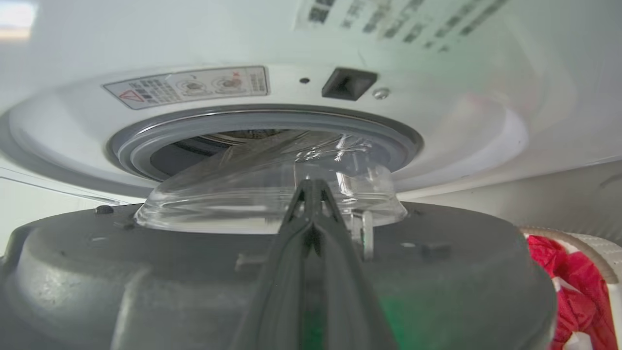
How far does the camera sit from the surface at (154, 91)?
(1) 13 centimeters
(2) 22 centimeters
1
How far does the camera sit from the surface at (540, 173)?
(1) 38 centimeters
(2) 60 centimeters
1
How far does the camera sit from the surface at (59, 166)?
(1) 23 centimeters
(2) 32 centimeters
1
How far does the camera sit from the surface at (560, 198)?
(1) 15 centimeters
(2) 24 centimeters
(3) 40 centimeters
3
How far does the camera sit from the surface at (568, 305)?
(1) 81 centimeters
(2) 34 centimeters
(3) 124 centimeters
(4) 52 centimeters
2
How far does the camera sit from the surface at (60, 149)?
(1) 20 centimeters
(2) 32 centimeters
1
Estimate how far from the lens the surface at (178, 90) is.
(1) 6 centimeters
(2) 13 centimeters
(3) 26 centimeters
2
